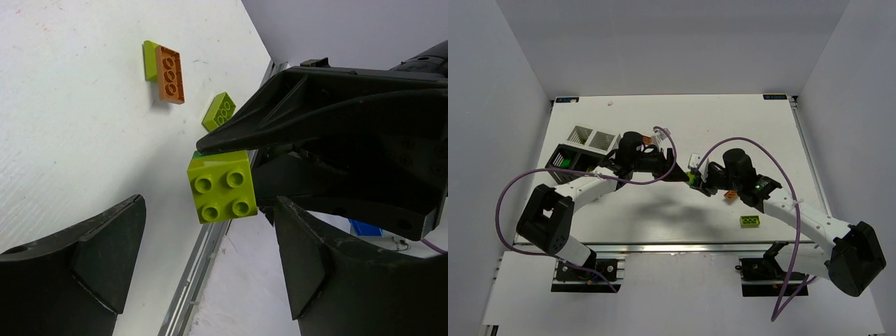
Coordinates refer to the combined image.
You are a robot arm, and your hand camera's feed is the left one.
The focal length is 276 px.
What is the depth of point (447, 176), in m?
0.132
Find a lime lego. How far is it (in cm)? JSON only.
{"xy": [221, 186], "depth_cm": 14.1}
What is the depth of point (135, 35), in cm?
33.0
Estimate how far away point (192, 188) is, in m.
0.141
